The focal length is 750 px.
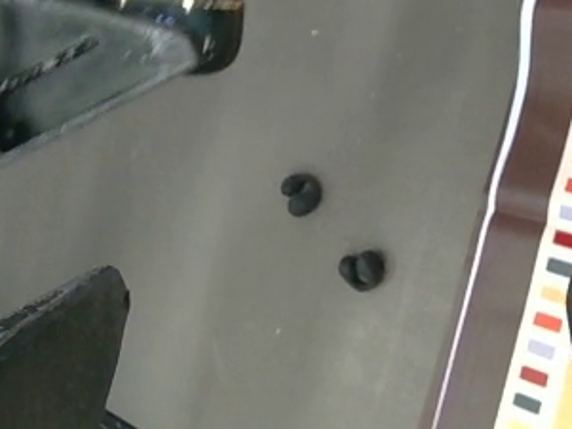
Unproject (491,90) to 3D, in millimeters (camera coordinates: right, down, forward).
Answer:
(110, -67, 388)

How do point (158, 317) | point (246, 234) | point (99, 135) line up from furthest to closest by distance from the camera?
point (99, 135), point (158, 317), point (246, 234)

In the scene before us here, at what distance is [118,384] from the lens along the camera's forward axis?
0.537 metres

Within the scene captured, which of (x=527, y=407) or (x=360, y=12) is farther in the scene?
(x=360, y=12)

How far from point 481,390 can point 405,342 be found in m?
0.049

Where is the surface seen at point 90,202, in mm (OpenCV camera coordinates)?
(-143, -10, 568)

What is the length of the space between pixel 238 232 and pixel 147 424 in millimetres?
148

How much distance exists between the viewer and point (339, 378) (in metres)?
0.432

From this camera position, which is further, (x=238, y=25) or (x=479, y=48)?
(x=479, y=48)

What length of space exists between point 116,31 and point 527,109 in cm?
21.5

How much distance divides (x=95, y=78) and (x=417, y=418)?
24.9cm

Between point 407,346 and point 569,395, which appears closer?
point 569,395

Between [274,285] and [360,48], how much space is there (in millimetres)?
153

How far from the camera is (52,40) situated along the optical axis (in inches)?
10.42

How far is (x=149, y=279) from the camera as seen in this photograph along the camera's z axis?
0.527 m

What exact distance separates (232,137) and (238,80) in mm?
38

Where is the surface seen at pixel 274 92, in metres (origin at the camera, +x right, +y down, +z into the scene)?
(-0.006, -0.078, 0.474)

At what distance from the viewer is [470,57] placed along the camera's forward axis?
39.6 cm

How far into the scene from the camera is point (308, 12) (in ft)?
1.517

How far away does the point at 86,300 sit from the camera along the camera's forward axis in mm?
132

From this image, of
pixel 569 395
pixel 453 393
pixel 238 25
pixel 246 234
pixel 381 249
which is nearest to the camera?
pixel 238 25

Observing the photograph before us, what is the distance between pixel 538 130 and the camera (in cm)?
37.0

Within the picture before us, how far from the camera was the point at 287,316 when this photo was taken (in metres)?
0.456
